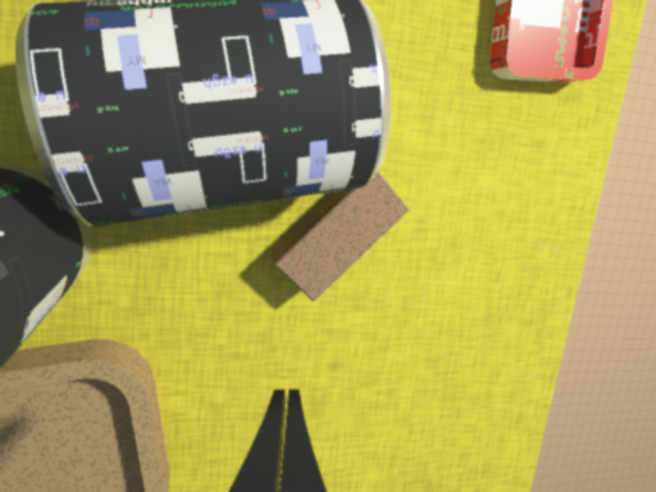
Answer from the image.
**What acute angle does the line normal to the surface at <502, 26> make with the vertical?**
around 90 deg

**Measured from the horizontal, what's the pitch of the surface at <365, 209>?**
around 0 deg

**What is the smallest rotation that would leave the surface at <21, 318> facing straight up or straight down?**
around 90 deg

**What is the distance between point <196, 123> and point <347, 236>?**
around 0.097 m

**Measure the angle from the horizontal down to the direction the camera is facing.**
around 70 deg

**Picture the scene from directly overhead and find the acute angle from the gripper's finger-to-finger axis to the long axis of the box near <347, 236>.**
around 41 deg

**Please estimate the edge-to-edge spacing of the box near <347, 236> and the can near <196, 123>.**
around 0.007 m

